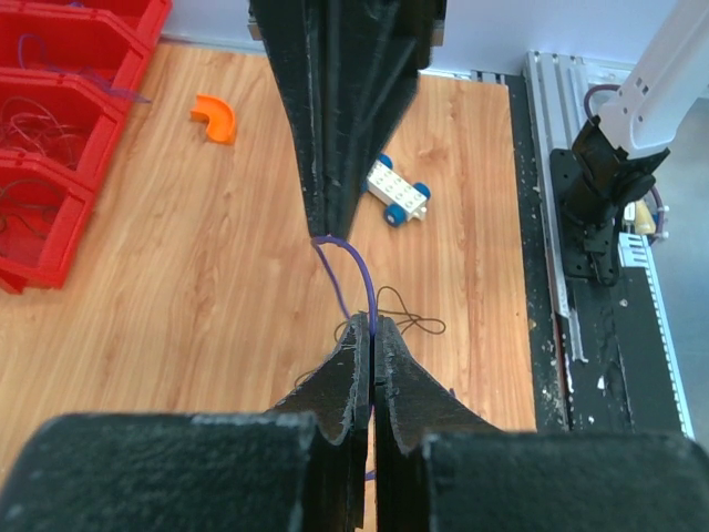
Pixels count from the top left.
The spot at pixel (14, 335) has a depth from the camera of 19.8 inches.
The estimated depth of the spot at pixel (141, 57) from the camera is 25.9 inches.
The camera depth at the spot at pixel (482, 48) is 30.2 inches.
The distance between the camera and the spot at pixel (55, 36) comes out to 25.4 inches.
